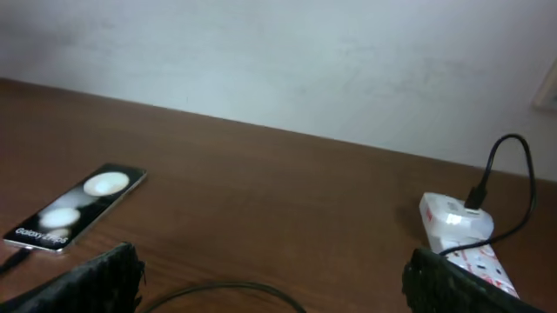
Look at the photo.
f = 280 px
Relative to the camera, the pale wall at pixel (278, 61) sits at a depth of 58.1 cm.
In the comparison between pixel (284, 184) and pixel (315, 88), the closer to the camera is pixel (284, 184).
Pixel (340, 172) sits 50.5 cm from the camera.
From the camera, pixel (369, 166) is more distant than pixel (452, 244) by 21.2 cm.
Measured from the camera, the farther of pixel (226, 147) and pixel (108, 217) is pixel (226, 147).
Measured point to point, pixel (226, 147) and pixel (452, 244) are 39.0 cm apart.
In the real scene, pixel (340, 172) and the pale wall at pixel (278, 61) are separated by 26.1 cm, point to point.
